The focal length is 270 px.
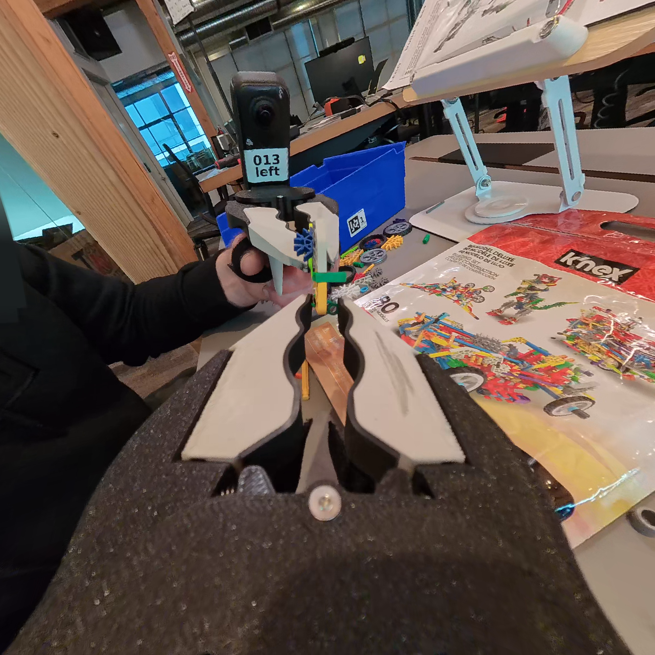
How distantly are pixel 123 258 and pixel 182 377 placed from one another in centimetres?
53.4

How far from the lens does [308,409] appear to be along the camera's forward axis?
23.7 cm

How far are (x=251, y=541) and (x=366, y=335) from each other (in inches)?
2.82

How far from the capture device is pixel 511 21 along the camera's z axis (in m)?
0.228

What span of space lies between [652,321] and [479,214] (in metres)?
0.239

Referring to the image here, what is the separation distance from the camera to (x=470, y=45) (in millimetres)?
269

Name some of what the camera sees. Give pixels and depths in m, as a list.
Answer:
- green rod [328,277]: 0.142 m
- blue snowflake connector [303,243]: 0.161 m
- printed plastic bag [514,336]: 0.220 m
- white stand [496,198]: 0.393 m

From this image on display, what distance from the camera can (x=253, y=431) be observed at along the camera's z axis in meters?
0.069

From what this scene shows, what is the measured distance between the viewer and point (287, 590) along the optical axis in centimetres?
4.1

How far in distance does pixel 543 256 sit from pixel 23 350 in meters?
0.484

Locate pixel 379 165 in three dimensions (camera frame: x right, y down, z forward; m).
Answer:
(0.082, -0.252, 0.428)

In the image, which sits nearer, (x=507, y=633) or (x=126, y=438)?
(x=507, y=633)

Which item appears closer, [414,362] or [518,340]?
[414,362]

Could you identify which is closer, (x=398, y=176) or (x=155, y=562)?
(x=155, y=562)

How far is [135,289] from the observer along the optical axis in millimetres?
372

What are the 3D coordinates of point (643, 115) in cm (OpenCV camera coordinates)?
(214.9, -143.7, 186.6)

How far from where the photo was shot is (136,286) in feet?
1.239

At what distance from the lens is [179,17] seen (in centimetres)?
207.3
